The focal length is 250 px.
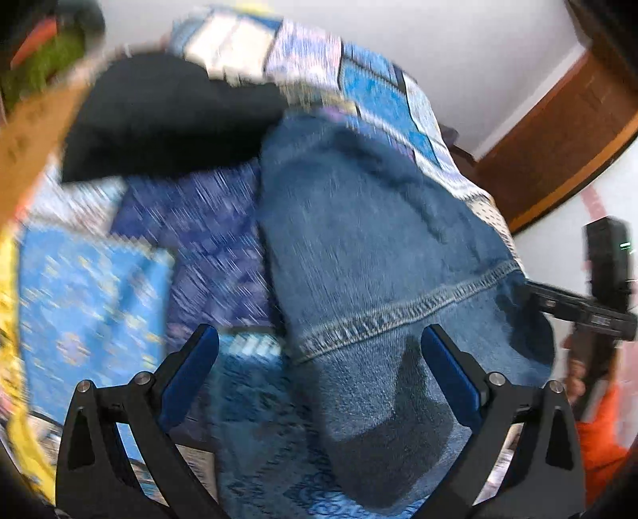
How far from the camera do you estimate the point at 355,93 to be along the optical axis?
46.3 centimetres

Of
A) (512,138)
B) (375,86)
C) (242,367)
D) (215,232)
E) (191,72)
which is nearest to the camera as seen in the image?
(242,367)

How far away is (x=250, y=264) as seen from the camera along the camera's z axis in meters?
0.19

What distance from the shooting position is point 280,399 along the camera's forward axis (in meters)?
0.14

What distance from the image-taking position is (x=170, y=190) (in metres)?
0.20

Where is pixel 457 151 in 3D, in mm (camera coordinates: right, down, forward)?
(1230, -951, 1810)

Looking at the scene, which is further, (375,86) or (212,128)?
(375,86)

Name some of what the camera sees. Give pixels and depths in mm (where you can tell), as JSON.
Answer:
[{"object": "black garment", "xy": [168, 116], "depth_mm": 153}, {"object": "patchwork bedspread", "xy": [84, 288]}, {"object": "wooden door", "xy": [558, 132]}]

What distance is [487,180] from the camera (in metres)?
1.74

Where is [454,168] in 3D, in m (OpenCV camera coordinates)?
(0.360, -0.239, 0.557)

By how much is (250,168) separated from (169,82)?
0.15 meters

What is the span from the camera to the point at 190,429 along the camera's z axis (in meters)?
0.12

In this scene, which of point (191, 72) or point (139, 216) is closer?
point (139, 216)

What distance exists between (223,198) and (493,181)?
7.392ft

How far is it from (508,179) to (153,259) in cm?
227.6

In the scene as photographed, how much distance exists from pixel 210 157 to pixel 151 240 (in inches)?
3.62

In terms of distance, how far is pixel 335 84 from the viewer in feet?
1.45

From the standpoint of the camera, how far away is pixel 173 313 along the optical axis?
0.16m
